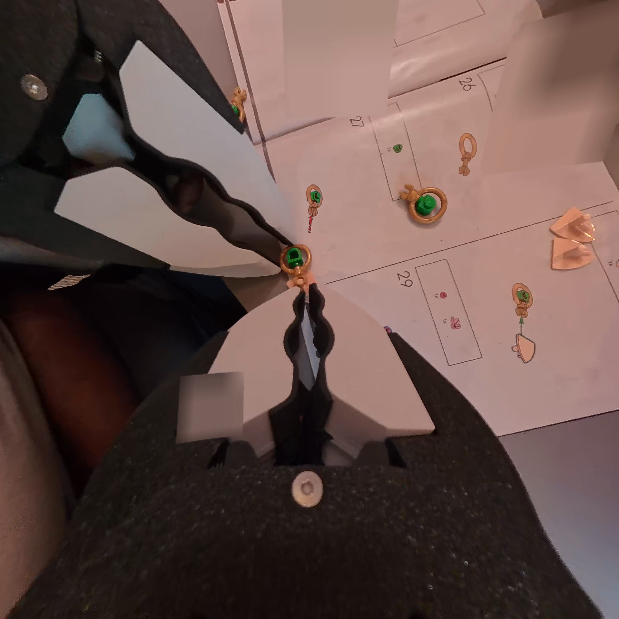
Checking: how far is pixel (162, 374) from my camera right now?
Estimated at 21.1 centimeters.
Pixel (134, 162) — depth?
Depth: 11.2 centimeters.
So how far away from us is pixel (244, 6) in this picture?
Depth: 17.9 centimeters.
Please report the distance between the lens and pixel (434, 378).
Its depth is about 7.7 centimeters.
